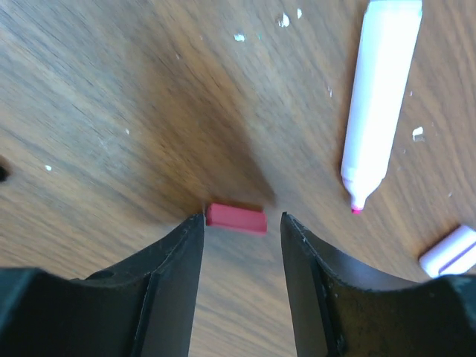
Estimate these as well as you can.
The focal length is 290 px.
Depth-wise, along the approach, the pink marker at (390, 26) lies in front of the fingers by 0.04m.
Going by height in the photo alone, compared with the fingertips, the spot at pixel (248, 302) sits lower.
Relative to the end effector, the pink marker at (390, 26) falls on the right.
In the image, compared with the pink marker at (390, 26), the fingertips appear lower.
